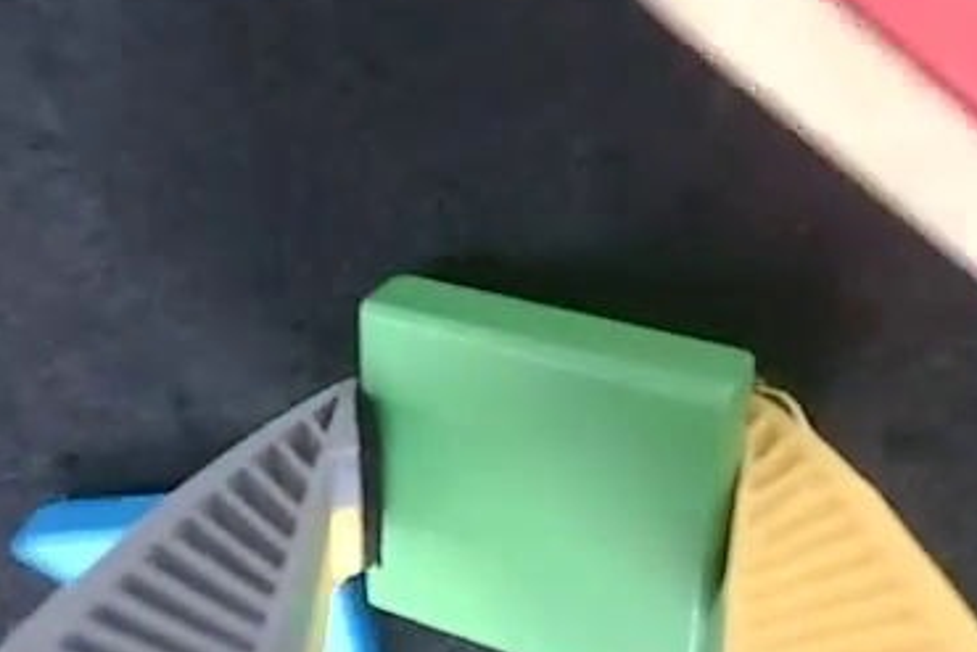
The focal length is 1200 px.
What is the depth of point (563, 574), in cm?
11.3
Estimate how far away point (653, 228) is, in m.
0.11
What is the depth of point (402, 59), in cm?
10.4
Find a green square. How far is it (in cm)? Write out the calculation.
Position in the image: (555, 487)
Endpoints: (375, 458), (725, 536)
Span in pixels = sqrt((725 - 375)**2 + (536 - 458)**2) = 359 px
Physical span ~ 3.3 cm
Depth = focal length * physical span / span in pixels = 1200 * 3.3 / 359 = 11.0 cm
